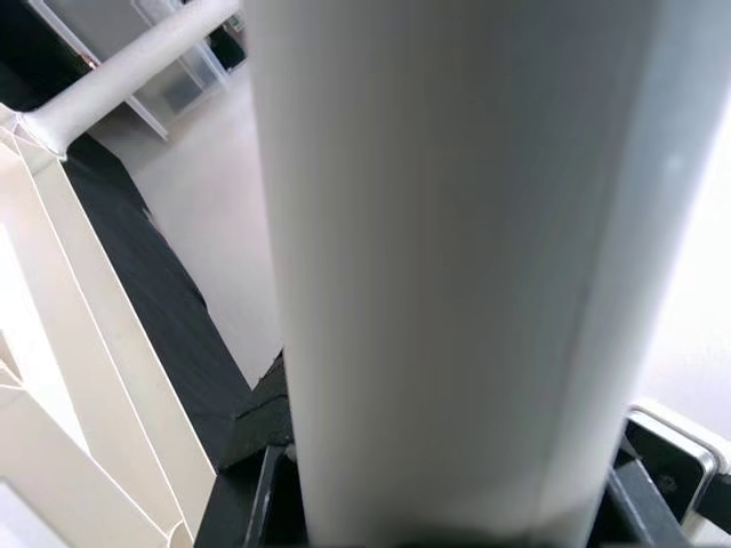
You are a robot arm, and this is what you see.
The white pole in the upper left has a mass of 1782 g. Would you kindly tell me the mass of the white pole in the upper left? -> The white pole has a mass of 1782 g.
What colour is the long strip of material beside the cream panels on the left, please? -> Black.
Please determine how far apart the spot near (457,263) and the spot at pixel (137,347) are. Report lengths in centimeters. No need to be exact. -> 35 cm
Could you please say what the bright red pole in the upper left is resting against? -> The pole in the upper left is actually white, not red, and its lower end meets the cream-coloured structure.
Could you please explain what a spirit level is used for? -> A spirit level is used to check whether a surface is perfectly horizontal or vertical.
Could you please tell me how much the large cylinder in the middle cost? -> Sorry, I can't tell.
